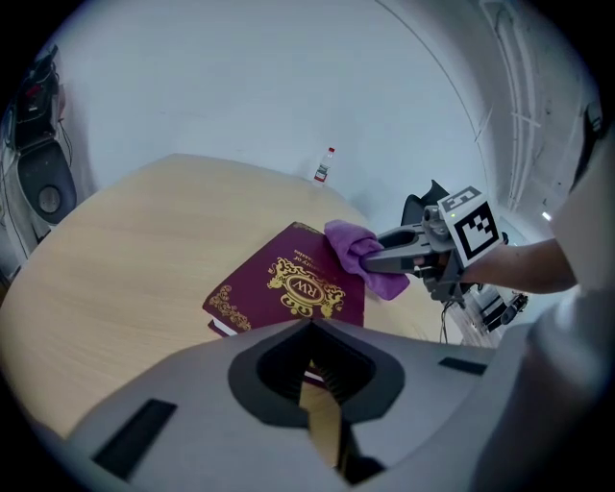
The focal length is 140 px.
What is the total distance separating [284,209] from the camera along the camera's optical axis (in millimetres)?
412

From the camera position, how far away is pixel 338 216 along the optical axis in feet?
1.748

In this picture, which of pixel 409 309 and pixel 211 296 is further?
pixel 409 309

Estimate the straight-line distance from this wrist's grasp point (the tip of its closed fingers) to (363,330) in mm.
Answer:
40

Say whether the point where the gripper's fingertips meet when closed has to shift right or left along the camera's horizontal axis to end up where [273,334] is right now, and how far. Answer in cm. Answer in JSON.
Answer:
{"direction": "left", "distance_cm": 2.8}

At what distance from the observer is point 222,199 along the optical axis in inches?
13.41

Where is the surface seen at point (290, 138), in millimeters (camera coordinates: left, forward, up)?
(85, 710, 604)

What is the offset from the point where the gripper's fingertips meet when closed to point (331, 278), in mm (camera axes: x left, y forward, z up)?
(-27, 87, 8)

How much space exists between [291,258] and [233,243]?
117 mm

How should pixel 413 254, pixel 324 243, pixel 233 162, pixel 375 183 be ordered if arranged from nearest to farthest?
pixel 413 254, pixel 324 243, pixel 233 162, pixel 375 183

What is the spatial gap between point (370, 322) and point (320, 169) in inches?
30.48

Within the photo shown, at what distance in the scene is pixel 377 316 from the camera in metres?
0.222

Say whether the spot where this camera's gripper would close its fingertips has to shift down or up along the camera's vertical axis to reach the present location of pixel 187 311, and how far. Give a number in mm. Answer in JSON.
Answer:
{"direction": "down", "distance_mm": 22}

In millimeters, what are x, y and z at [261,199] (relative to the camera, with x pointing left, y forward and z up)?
(132, 417, 139)

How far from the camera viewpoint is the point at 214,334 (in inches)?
4.91

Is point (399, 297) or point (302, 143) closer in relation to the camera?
point (399, 297)

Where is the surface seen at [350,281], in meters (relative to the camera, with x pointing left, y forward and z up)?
(-0.066, 0.206, -0.053)

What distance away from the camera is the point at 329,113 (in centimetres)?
65.5

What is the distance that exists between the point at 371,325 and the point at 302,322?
0.168 metres

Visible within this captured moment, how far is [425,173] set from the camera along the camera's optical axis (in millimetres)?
1042

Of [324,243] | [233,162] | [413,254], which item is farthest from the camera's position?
[233,162]

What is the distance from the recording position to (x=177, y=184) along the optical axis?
1.049 feet

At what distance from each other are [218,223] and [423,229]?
1.196 feet

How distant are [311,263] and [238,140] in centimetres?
82.6

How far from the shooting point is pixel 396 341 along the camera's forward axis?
62 millimetres

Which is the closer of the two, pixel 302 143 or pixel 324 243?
pixel 324 243

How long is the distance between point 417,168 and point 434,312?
4.191 ft
